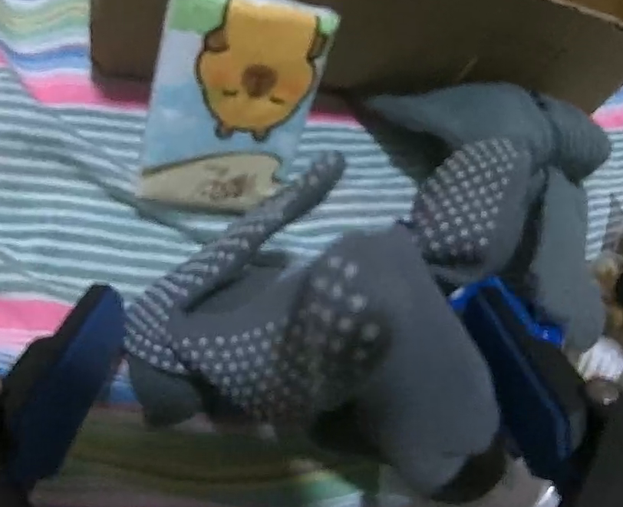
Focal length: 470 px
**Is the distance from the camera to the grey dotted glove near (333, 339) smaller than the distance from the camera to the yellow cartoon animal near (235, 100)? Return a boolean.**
True

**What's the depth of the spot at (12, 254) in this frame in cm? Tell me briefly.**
About 11.5 cm.

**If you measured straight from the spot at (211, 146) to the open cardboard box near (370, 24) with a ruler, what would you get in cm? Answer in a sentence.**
They're about 6.8 cm apart.

